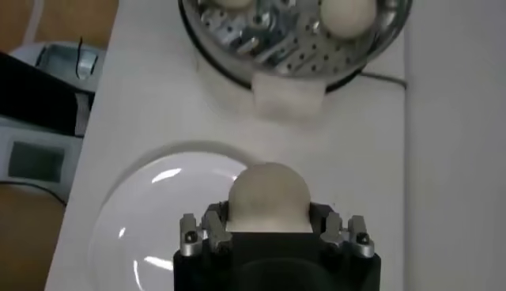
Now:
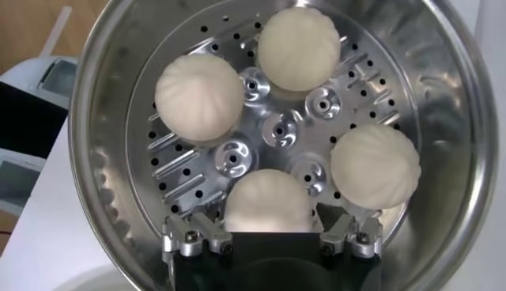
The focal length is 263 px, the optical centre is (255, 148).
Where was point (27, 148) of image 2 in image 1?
[41, 120]
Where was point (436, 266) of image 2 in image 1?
[391, 33]
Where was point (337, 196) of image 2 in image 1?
[329, 37]
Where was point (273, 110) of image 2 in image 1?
out of view
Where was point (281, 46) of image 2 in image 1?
out of view
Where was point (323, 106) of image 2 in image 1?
out of view
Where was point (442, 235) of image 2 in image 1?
[392, 20]
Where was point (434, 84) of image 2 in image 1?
out of view
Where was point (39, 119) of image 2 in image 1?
[49, 92]
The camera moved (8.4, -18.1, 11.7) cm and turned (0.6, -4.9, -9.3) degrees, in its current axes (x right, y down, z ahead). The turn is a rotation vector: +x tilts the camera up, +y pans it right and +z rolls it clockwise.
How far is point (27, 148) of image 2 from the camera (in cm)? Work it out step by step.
In image 1: (41, 120)
Lens distortion: small
With the camera's turn undone = (41, 120) rotated by (-0.6, 4.9, 9.3) degrees = (83, 94)
Disparity in x = 83 - 27 = 56 px
Pixels from centre = 83 - 255 = -172 px
Depth = (focal length · move right - pixels from centre · move ahead) / disparity = (263 · 8.4 - (-172) · 11.7) / 56 = (2209.2 - (-2012.4)) / 56 = 4221.6 / 56 = 75.4 cm
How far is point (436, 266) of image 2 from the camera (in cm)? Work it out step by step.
In image 1: (391, 33)
Lens distortion: small
With the camera's turn undone = (391, 33) rotated by (-0.6, 4.9, 9.3) degrees = (438, 57)
Disparity in y = 57 - 266 = -209 px
Pixels from centre = 57 - 148 = -91 px
Depth = (focal length · move down - pixels from centre · move ahead) / disparity = (263 · (-18.1) - (-91) · 11.7) / (-209) = (-4760.3 - (-1064.7)) / (-209) = -3695.6 / (-209) = 17.7 cm
